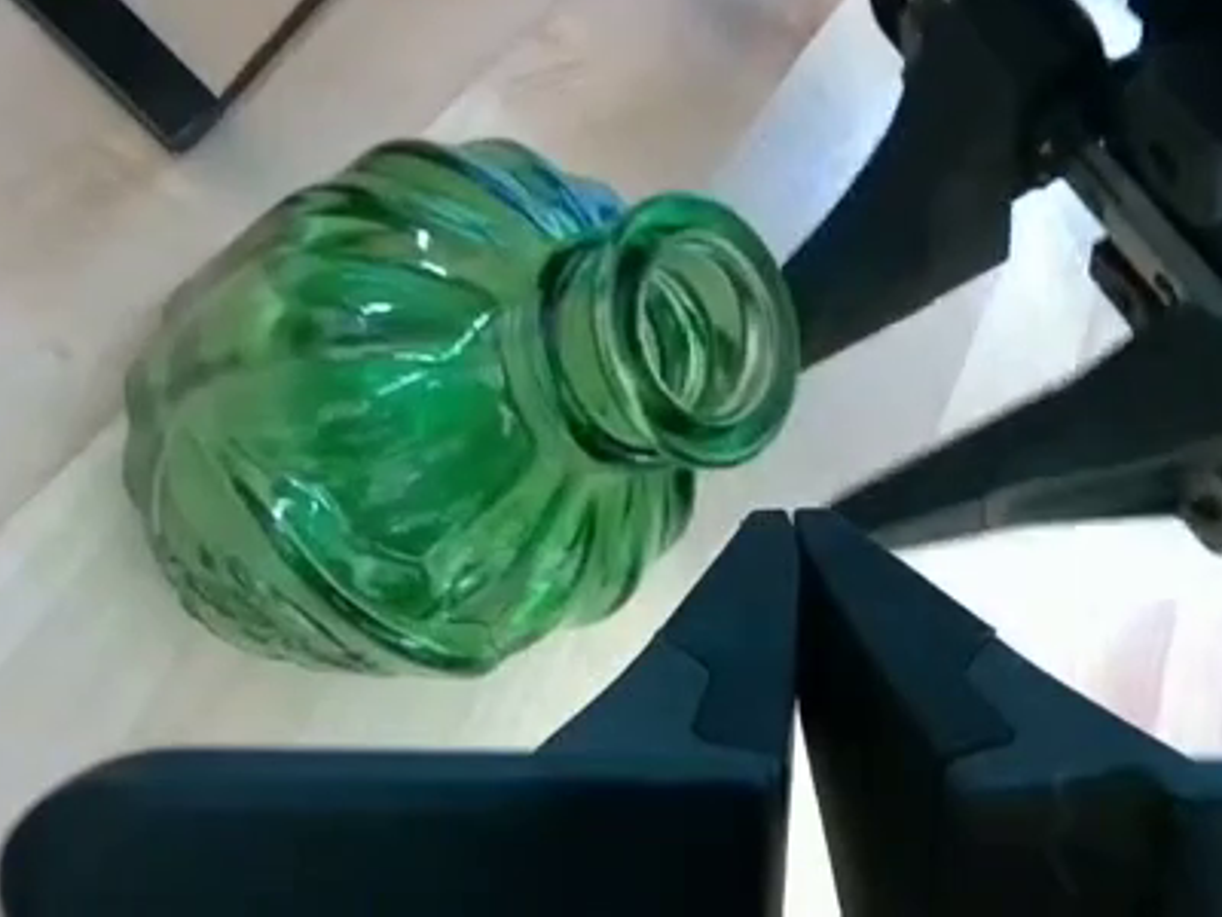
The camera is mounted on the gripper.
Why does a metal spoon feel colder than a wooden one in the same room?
Metal conducts heat away from your hand faster than wood does.
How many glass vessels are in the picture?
There is one glass vessel.
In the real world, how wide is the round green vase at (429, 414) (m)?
0.080
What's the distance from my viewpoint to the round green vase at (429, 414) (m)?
0.108
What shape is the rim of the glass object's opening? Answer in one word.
Round
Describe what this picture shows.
A ribbed green glass vase sits on a pale wood-look surface, with black gripper jaws in the foreground and another black mechanical gripper to the right.
